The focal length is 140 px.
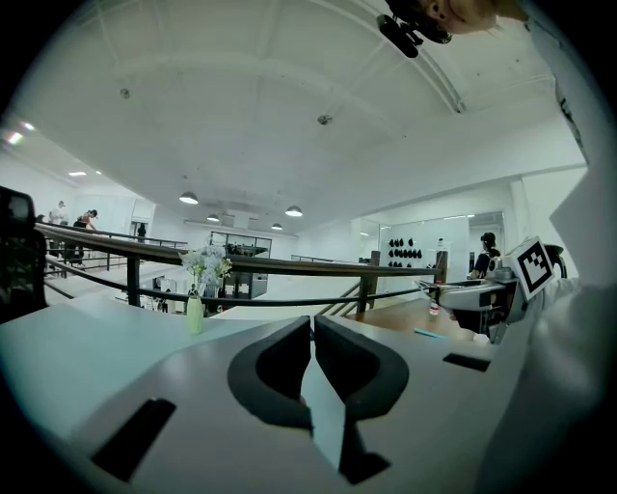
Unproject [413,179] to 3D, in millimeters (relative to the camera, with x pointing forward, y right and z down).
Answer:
(2156, 1864, -1176)

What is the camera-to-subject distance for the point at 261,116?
6.870ft

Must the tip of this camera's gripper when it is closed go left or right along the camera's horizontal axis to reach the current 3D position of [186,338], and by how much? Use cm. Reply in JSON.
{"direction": "left", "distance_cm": 40.0}

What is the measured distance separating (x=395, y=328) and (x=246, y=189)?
17.261 feet

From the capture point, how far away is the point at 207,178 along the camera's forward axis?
370.4cm

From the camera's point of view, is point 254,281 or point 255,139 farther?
point 254,281

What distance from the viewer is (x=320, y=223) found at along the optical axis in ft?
16.084

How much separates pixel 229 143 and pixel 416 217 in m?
5.306

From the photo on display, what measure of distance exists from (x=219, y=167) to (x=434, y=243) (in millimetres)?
6260

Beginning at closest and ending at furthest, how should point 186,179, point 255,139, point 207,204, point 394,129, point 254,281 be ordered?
point 394,129 → point 255,139 → point 186,179 → point 207,204 → point 254,281

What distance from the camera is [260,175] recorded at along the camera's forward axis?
3892 millimetres

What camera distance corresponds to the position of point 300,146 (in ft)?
9.543

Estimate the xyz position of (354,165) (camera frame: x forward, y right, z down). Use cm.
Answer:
(348.2, 119.7, -212.0)

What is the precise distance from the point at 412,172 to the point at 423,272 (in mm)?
1963

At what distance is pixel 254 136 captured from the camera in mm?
2560

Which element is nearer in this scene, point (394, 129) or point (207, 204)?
point (394, 129)

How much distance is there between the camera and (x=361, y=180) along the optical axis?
330.8 centimetres

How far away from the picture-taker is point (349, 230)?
4.079m

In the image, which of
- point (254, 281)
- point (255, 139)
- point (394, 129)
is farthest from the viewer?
point (254, 281)

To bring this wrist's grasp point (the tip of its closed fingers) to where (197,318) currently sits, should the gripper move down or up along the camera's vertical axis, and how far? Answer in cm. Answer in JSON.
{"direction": "down", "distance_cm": 19.2}

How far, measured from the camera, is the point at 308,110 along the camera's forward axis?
79.76 inches

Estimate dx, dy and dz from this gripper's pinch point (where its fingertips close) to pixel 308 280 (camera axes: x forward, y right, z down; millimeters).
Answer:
(2202, -24, 511)

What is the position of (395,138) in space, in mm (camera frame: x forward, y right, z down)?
(2394, 1829, -2263)

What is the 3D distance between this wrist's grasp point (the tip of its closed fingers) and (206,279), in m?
0.372

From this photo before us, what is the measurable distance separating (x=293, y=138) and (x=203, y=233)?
5.409 m

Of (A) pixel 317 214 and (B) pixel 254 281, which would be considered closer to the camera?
(A) pixel 317 214

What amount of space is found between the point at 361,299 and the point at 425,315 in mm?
453
